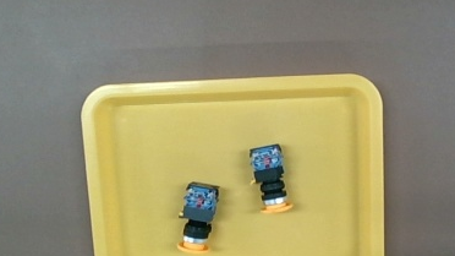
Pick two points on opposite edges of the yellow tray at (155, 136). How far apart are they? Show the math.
Real size ≈ 33.7 cm
Edge pixels: (90, 199), (382, 188)
Apparent size = √((382 − 90)² + (199 − 188)²) = 292 px
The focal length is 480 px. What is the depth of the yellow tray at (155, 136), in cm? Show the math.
Distance = focal length × real size / apparent size = 480 × 33.7 / 292 = 55.4 cm
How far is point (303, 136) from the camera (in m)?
0.554
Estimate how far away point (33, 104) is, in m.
0.554
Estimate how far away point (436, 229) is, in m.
0.565
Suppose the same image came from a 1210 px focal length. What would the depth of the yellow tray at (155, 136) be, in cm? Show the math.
Distance = focal length × real size / apparent size = 1210 × 33.7 / 292 = 139.6 cm
